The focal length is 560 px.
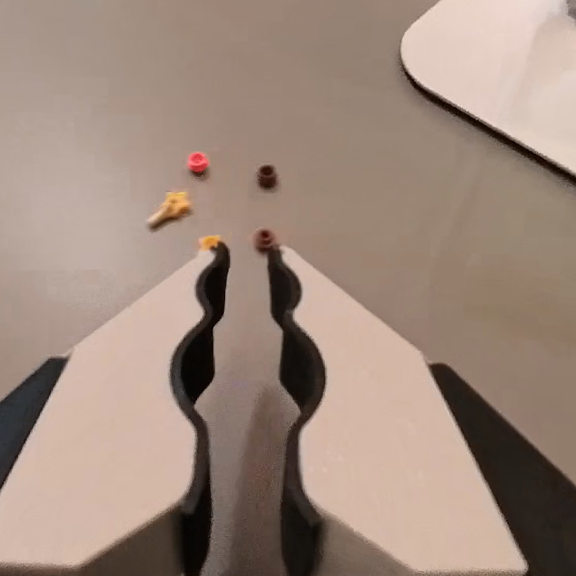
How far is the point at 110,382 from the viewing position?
8.8 cm

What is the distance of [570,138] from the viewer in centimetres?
22.5

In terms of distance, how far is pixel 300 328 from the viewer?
0.336 ft

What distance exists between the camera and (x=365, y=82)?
24.2 centimetres

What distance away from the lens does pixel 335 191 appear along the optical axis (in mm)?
212
